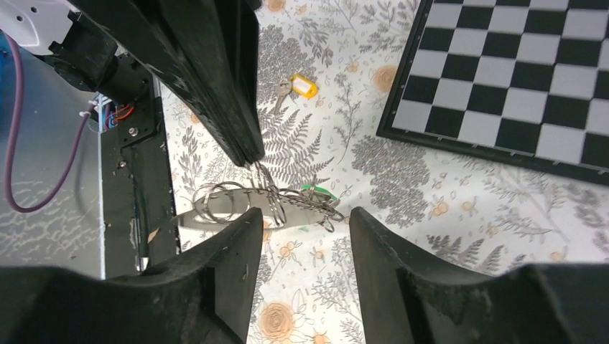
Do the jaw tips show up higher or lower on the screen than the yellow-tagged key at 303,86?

lower

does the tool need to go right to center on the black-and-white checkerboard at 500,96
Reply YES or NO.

YES

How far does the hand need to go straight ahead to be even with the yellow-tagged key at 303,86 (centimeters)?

approximately 28.8 cm

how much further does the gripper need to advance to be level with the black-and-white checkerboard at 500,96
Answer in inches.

approximately 7.8 in

